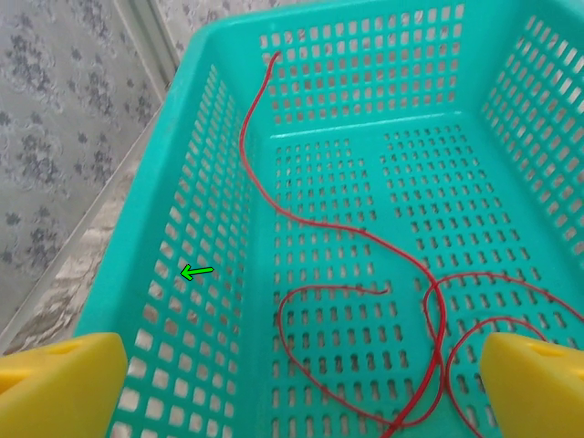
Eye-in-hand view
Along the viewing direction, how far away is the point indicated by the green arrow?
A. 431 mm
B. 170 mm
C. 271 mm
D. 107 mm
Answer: B.
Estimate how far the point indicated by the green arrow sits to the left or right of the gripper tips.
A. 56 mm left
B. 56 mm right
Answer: A.
